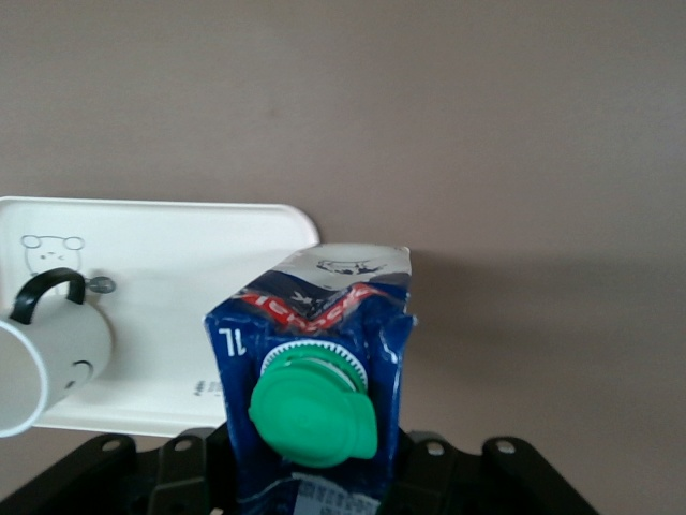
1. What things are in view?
I can see a carton with a screw cap, a mug, a tray, a small dark shiny object by the mug's handle, and the black gripper fingers.
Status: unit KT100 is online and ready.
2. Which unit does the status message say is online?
The unit that is online is KT100.
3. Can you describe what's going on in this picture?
A blue carton with a green cap is between the black fingers of a gripper, above a plain brownish surface. To the left is a white tray with a cartoon drawing on it, along with a white mug lying on its side.
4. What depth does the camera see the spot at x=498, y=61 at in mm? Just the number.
326
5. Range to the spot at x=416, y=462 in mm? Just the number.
107
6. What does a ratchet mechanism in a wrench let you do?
It lets you keep turning a fastener one way by swinging the handle back and forth, without lifting the wrench off.
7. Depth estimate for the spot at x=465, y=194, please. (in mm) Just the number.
344
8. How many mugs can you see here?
There is one mug.
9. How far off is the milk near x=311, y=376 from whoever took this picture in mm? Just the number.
94
